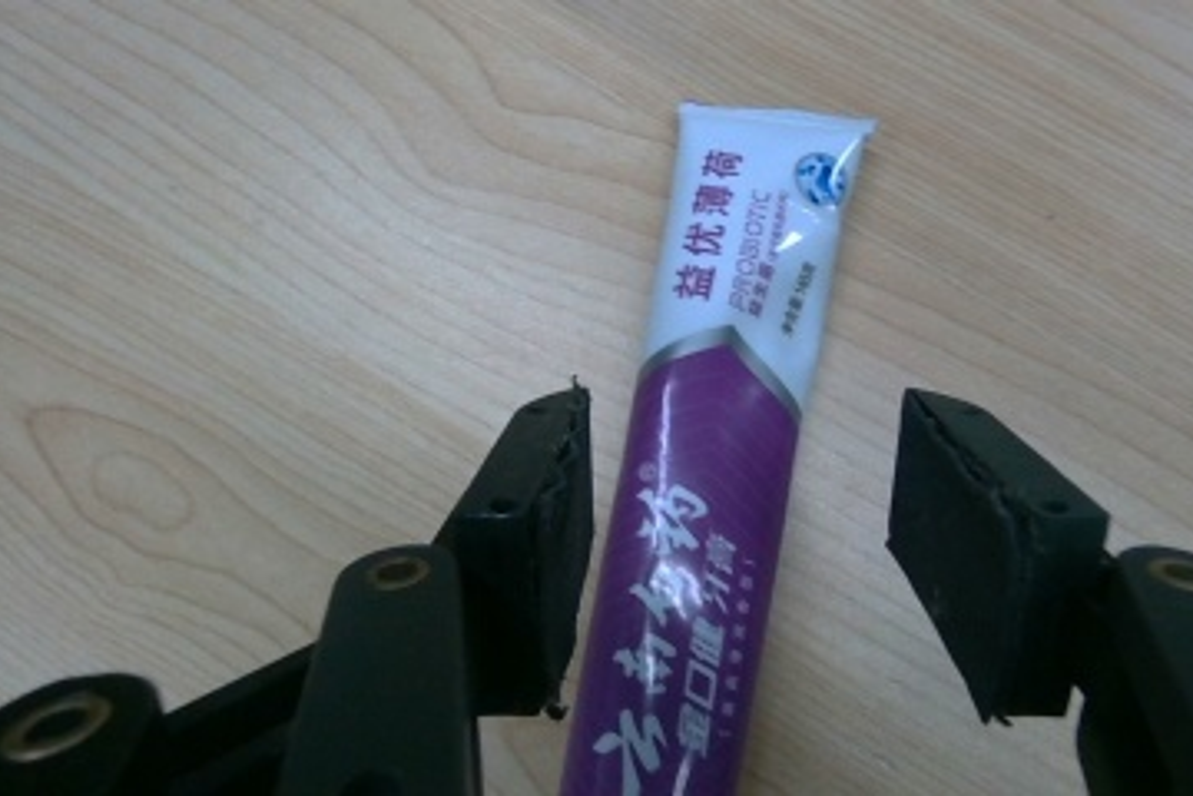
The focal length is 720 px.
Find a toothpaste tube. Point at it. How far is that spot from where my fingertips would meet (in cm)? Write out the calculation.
Where the fingertips would meet: pixel (741, 439), depth ~ 11.2 cm
Toothpaste tube: pixel (767, 160), depth ~ 16.0 cm
Ahead = object depth - fingertip depth = 16.0 - 11.2 = 4.8 cm
Right of the fingertips ~ 1.0 cm
Down from the fingertips ~ -5.9 cm
Total distance = sqrt(ahead**2 + right**2 + down**2) = sqrt(4.8**2 + 1.0**2 + (-5.9)**2) = 7.7 cm
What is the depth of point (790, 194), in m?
0.157
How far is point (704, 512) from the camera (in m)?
0.135
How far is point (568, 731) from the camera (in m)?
0.143
